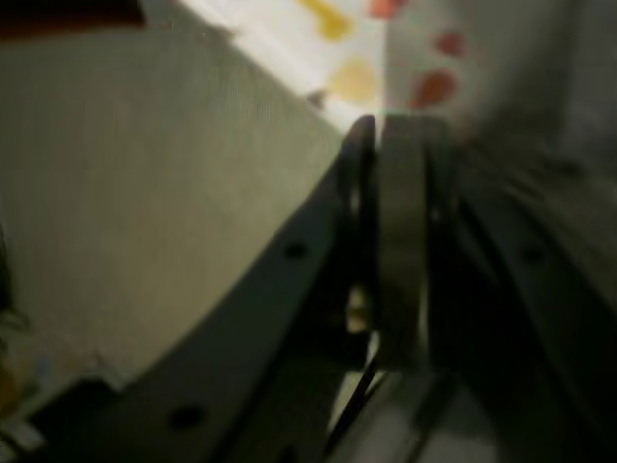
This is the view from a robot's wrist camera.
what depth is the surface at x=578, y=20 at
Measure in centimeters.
10.5cm

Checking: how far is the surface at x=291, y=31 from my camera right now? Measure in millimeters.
144mm

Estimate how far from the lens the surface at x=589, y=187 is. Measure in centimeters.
11.3cm

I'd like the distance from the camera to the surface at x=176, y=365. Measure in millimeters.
69mm

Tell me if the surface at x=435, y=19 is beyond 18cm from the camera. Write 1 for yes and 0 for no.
0

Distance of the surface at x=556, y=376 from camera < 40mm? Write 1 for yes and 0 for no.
0

